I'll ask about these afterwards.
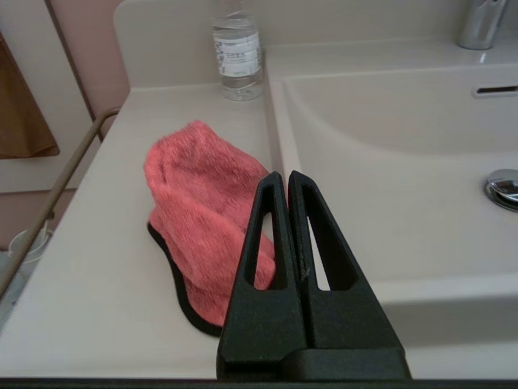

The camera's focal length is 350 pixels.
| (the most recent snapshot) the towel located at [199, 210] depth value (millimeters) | 229 |
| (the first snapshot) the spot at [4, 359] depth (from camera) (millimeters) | 240 |
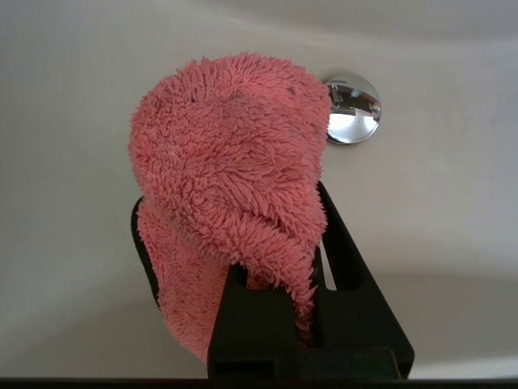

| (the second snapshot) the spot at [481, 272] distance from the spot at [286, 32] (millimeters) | 299 |
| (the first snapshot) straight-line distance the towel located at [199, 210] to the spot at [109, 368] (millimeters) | 124 |
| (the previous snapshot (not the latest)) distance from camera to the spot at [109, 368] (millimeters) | 233 |
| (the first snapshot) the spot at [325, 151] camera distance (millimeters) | 466 |
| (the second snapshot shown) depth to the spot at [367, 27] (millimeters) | 352 |
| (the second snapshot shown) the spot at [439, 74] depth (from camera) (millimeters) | 367 |
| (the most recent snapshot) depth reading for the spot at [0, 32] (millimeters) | 234 |
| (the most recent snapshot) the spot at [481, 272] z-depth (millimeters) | 337 |
